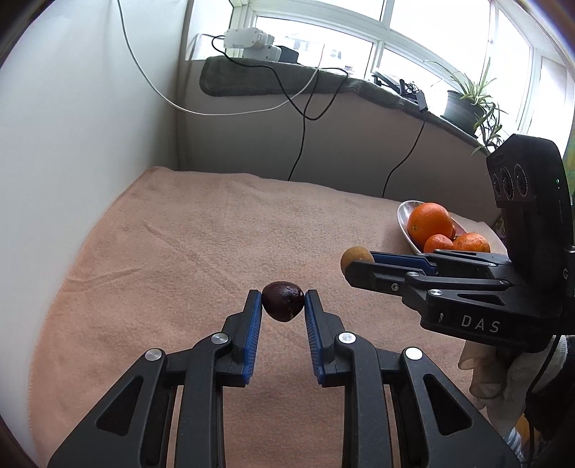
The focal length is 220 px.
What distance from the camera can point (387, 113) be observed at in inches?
15.15

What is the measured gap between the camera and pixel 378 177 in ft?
1.60

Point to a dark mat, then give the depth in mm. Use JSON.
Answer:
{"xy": [270, 79], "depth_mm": 342}

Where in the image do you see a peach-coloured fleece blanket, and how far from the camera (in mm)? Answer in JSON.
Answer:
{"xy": [201, 252], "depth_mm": 214}

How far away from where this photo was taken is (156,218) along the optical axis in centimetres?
23.6

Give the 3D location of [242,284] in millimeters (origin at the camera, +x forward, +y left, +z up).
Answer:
(195, 37, -41)

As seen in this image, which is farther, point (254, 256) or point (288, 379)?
point (254, 256)

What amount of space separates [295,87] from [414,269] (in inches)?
15.48

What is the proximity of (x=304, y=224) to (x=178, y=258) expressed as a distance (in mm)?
153

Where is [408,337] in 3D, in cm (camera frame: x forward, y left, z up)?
(17.4, -12.2, -9.6)

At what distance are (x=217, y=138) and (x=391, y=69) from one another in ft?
3.81

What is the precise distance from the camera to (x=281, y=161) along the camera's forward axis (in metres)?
0.46

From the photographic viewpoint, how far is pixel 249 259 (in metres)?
0.22

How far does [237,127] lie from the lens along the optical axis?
1.336ft

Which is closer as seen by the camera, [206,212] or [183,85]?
[206,212]

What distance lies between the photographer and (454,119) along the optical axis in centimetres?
44.2

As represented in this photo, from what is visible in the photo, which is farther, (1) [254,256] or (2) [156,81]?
(2) [156,81]

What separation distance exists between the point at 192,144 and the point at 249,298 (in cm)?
43.9

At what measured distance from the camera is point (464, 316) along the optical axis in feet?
0.22
